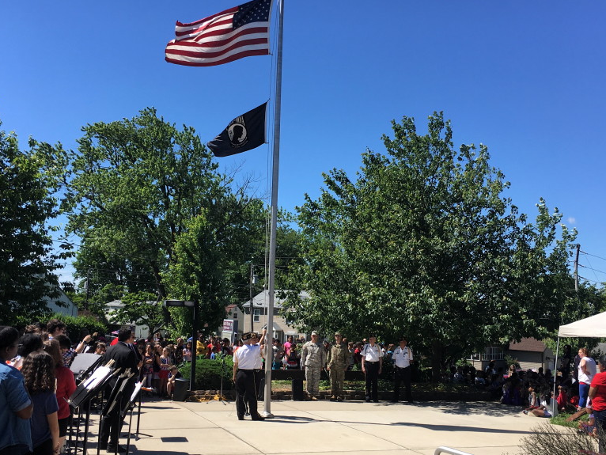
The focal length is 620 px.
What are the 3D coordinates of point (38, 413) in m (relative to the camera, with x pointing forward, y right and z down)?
(4.63, -2.00, 1.40)

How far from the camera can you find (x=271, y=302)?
1297 centimetres

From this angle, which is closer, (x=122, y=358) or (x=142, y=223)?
(x=122, y=358)

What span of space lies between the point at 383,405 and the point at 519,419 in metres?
3.47

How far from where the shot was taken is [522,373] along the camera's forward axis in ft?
66.5

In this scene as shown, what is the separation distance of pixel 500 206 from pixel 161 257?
27.7m

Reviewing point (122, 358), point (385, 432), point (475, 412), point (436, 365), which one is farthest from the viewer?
point (436, 365)

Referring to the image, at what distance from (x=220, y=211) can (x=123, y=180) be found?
6.88 metres

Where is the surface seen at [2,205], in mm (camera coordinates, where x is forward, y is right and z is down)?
(18779, -9075, -665)

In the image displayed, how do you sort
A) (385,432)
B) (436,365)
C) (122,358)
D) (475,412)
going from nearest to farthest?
(122,358)
(385,432)
(475,412)
(436,365)

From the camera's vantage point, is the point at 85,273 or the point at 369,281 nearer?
the point at 369,281

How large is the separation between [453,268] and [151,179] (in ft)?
90.0

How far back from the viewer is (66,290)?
67.2 ft

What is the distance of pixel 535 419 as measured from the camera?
15.3 m

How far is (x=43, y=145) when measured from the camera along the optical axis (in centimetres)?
2209

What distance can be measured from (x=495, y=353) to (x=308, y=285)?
132 ft

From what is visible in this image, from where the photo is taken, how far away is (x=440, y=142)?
783 inches

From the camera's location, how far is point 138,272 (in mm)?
47989

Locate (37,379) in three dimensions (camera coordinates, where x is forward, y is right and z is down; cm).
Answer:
(456, -197, 113)

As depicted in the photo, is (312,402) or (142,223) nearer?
(312,402)

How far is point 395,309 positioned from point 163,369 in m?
6.54

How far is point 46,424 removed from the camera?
465 centimetres

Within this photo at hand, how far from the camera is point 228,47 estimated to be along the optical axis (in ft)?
43.3
